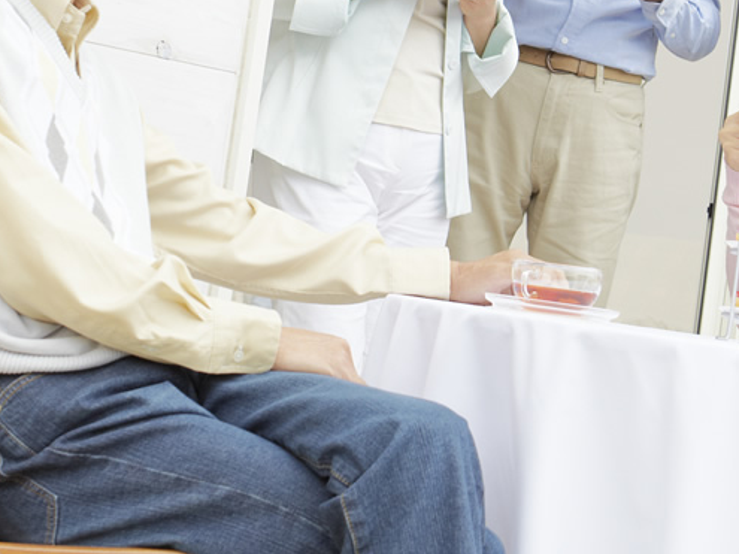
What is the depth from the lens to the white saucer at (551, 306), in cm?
159.8
